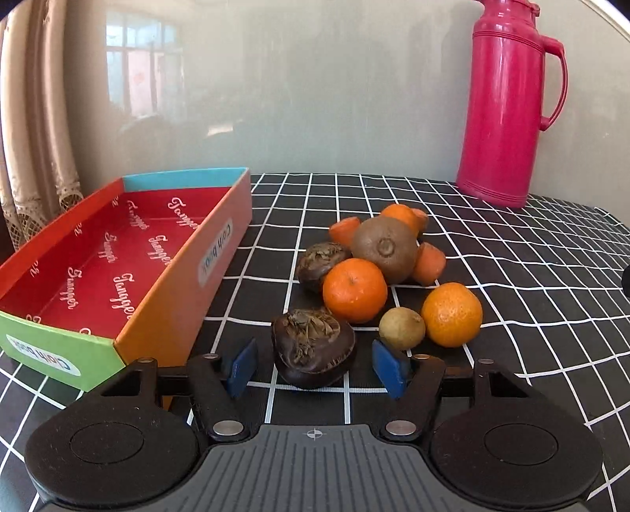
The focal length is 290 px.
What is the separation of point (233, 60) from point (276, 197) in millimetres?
267

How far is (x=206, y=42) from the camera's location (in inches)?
13.90

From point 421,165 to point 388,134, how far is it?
0.080m

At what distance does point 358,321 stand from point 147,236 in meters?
0.230

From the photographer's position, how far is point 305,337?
0.441 ft

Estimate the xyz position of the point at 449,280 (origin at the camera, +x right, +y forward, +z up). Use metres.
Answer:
(0.107, 0.216, -0.007)

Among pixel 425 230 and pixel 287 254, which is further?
pixel 425 230

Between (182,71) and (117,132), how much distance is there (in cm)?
18.1

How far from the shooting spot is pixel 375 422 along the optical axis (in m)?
0.125

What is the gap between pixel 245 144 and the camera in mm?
459

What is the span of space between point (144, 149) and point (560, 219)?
746 mm

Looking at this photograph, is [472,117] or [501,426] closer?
[501,426]

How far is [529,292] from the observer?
0.671 ft

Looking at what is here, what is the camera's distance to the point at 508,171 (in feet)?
1.145

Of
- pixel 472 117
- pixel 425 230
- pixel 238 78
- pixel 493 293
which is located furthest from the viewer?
pixel 238 78

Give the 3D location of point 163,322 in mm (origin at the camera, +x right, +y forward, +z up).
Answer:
(-70, 121, -23)

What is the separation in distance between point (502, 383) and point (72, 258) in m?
0.318

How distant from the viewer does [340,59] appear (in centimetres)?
37.5

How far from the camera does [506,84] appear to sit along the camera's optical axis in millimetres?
286

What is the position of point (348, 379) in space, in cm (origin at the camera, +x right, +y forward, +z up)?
(1.7, 14.6, -5.6)

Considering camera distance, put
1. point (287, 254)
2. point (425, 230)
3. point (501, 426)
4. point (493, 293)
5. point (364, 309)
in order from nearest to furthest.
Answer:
point (501, 426), point (364, 309), point (493, 293), point (287, 254), point (425, 230)

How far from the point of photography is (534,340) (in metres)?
0.160

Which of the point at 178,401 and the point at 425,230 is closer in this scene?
the point at 178,401
